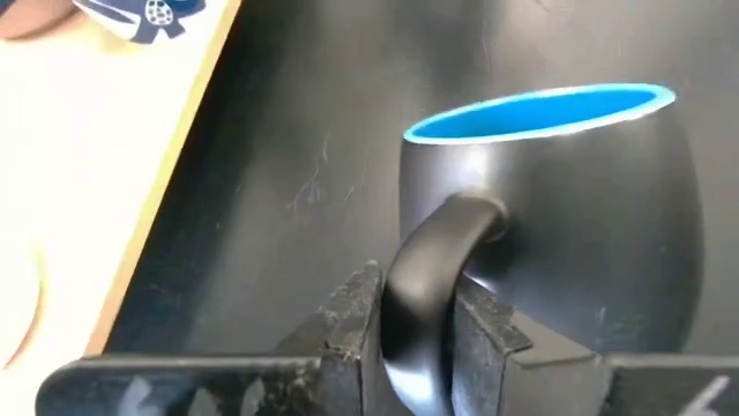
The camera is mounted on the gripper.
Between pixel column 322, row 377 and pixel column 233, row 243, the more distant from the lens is pixel column 233, row 243.
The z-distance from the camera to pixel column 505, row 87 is 0.234 m.
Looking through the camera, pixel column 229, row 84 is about 0.259 m away.
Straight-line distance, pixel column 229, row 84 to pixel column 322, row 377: 0.264 m.
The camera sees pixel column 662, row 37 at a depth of 0.232 m.
